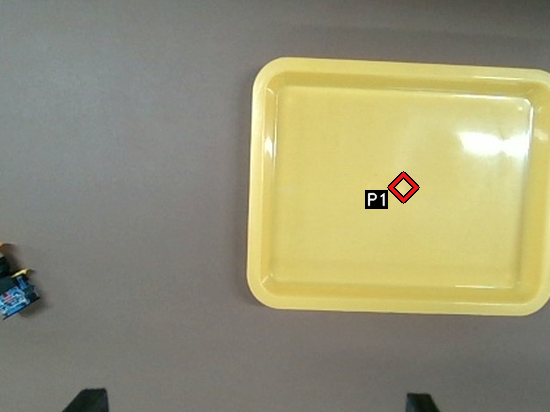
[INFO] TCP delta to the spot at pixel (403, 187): 13.4 cm right, 5.0 cm up and 40.3 cm forward
